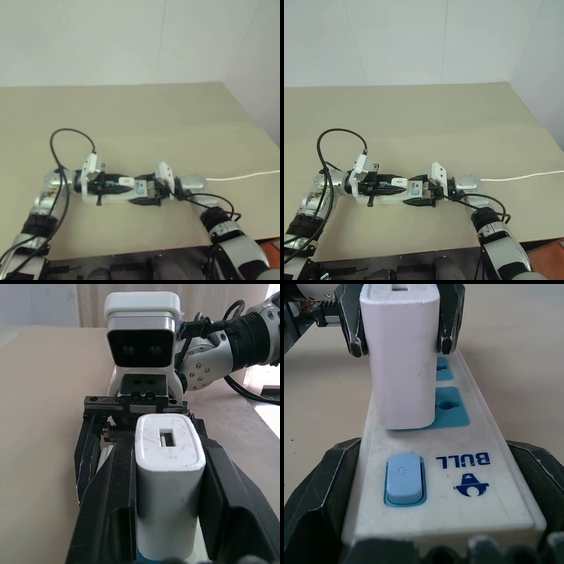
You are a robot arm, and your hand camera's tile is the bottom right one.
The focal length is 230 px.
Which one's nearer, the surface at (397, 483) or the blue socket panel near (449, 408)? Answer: surface at (397, 483)
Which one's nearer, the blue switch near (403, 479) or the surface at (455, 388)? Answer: blue switch near (403, 479)
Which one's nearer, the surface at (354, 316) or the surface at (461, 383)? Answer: surface at (354, 316)
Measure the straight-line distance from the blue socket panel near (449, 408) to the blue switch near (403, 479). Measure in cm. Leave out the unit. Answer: 4.8
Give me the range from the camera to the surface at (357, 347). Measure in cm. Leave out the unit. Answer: 7.2
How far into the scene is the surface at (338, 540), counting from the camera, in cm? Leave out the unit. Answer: 6.3
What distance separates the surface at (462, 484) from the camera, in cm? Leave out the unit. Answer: 7.2
